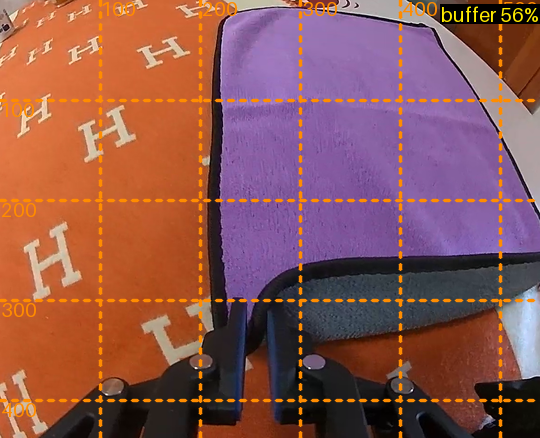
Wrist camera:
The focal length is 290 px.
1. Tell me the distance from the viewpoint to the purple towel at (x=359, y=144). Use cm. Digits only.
18.9
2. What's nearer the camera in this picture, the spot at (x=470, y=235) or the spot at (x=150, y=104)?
spot at (x=470, y=235)
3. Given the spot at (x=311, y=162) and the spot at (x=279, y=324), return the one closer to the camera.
spot at (x=279, y=324)
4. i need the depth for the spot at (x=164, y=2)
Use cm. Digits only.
28.7
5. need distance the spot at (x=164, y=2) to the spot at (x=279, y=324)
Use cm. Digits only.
41.1
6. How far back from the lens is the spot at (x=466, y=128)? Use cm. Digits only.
21.4
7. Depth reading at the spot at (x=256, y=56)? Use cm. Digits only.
22.1
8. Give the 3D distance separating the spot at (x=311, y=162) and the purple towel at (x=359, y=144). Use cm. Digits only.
4.1
